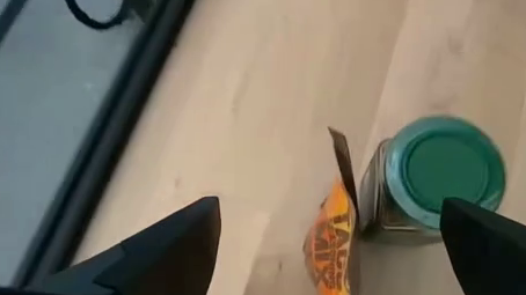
1. Calculate the tool-frame translation, excluding approach, that aligns the gripper with the green-lidded jar at pixel (438, 162). (in cm) Format: JSON Use signs: + is right and down.
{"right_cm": 4.0, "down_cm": -0.6}
2. How far ahead of your fingertips is the green-lidded jar at pixel (438, 162), counting only the way the gripper faces, in cm? Format: JSON
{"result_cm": 3.0}
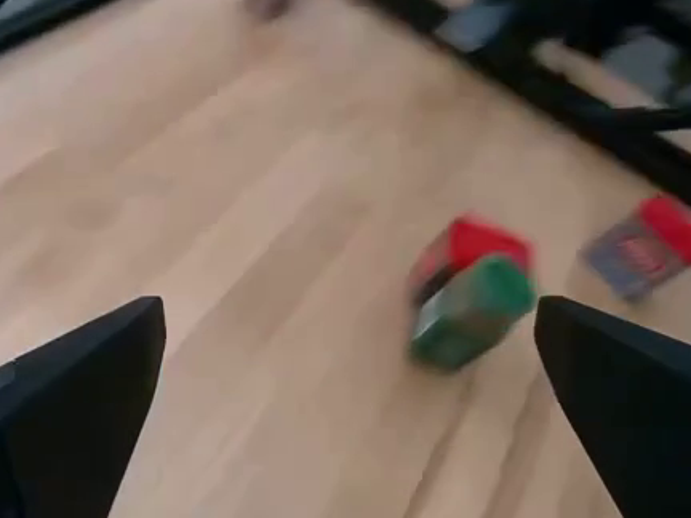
3. How far ahead of your fingertips is the green-lidded jar at pixel (471, 312), counting only the way the gripper faces, in cm? Format: JSON
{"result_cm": 19.3}
